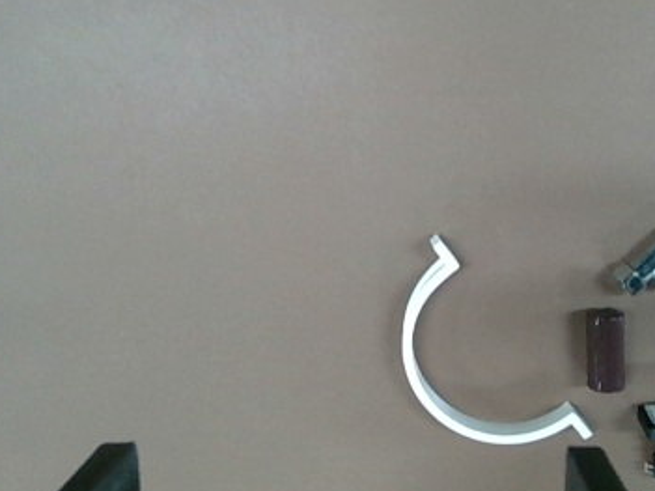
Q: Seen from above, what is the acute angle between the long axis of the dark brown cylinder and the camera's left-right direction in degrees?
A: 87
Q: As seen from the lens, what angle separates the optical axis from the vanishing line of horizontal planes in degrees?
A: 77
